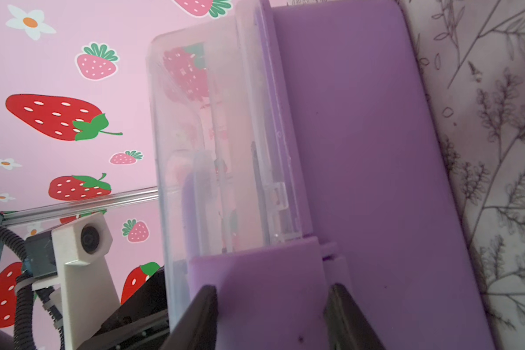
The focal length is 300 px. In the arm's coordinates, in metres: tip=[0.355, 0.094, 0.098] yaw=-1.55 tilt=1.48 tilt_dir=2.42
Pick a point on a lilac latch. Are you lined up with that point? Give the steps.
Lilac latch: pixel (257, 278)
Going straight down, the gripper lands at: (270, 303)
Offset right in the picture ~ -0.007 m
Offset up in the picture ~ 0.001 m
Picture right, in the arm's axes = (cos(yaw), sin(yaw)) = (cos(-1.55), sin(-1.55)) = (0.021, -1.000)
Picture up, in the arm's axes = (-sin(yaw), cos(yaw)) = (1.000, 0.021)
Move = offset right * picture right + offset up * picture up = -0.007 * (0.021, -1.000) + 0.001 * (1.000, 0.021) = (0.001, 0.007) m
New position = tip + move = (0.355, 0.094) + (0.001, 0.007) = (0.356, 0.101) m
Length of the move = sqrt(0.001**2 + 0.007**2) = 0.007 m
Lined up (within 0.02 m)? 0.007 < 0.02, so yes
